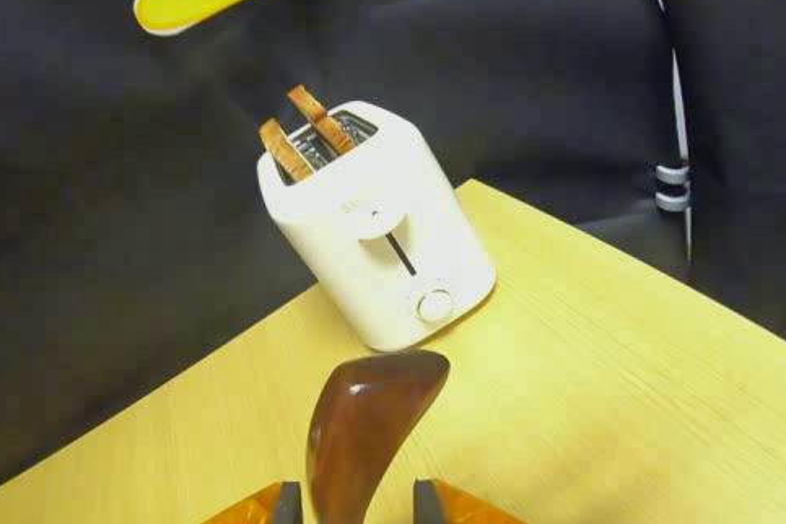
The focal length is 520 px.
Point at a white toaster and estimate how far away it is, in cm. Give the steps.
Location: (378, 227)
Edge pixels: (309, 267), (446, 179)
Apparent size = √((446 - 309)² + (267 - 179)²) = 163 px
Actual size ≈ 12.4 cm
Distance from the camera = focal length × actual size / apparent size = 520 × 12.4 / 163 = 39.6 cm
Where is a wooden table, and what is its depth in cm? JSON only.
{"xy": [674, 448], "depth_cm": 23.7}
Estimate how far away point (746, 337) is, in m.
0.257
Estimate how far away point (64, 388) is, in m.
0.541
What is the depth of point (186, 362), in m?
0.607
